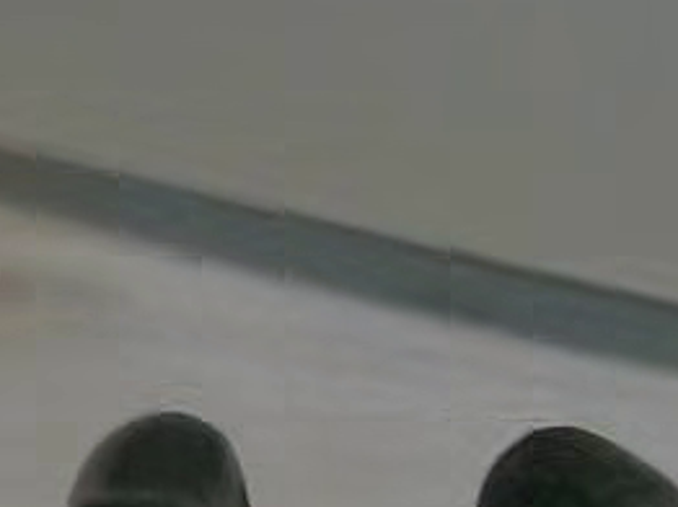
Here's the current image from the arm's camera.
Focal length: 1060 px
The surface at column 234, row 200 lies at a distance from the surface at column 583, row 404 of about 6.7 cm.
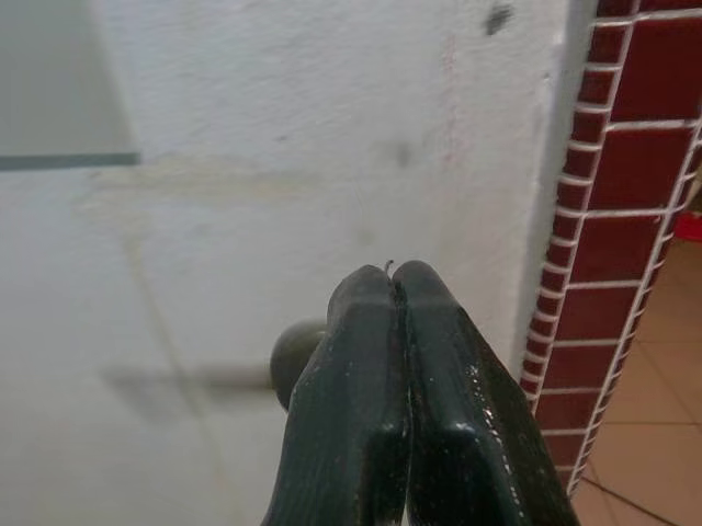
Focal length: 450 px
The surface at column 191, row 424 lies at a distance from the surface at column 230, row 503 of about 12.9 cm.
